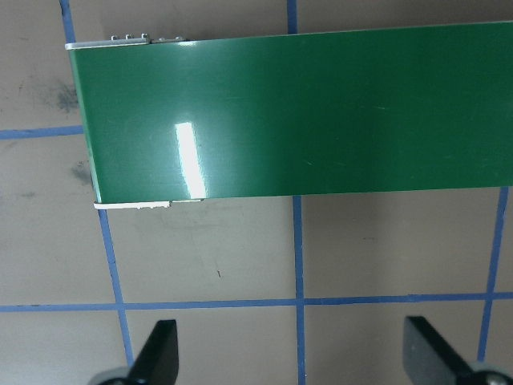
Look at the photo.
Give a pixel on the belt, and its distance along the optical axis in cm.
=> (321, 112), 35.3 centimeters
